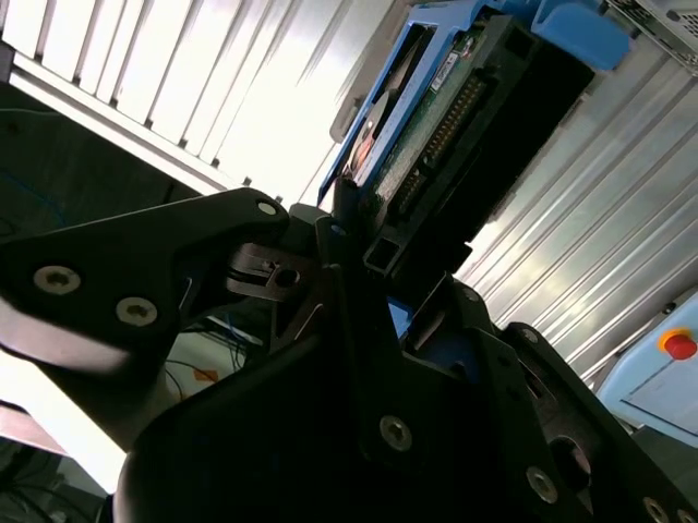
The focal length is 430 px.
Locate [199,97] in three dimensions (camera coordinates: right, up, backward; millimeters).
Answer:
(-153, 167, -441)

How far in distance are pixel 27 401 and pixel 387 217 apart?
90 millimetres

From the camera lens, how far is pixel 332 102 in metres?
0.44

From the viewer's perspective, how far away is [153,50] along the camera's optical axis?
16.57 inches

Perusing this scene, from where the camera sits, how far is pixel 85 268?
7.4 cm

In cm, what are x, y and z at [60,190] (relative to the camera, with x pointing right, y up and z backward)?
(-91.4, 22.0, -135.7)

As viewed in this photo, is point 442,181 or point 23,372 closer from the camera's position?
point 23,372

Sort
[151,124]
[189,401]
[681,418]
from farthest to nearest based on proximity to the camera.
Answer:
[681,418]
[151,124]
[189,401]

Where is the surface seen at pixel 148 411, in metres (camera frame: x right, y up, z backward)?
(-0.032, -0.025, -0.069)

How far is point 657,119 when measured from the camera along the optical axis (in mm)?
427

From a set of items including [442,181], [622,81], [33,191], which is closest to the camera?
[442,181]

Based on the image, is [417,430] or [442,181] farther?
[442,181]

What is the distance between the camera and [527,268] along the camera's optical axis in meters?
0.51

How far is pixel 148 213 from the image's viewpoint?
92mm

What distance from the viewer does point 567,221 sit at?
484 mm

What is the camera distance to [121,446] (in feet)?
0.21

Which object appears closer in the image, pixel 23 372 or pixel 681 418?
pixel 23 372

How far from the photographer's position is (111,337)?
2.58 inches

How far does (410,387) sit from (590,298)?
0.53 m

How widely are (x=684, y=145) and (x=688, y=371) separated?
28.4 centimetres

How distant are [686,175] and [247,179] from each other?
0.47 m

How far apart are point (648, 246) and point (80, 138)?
1427 mm

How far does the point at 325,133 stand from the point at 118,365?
0.41 meters
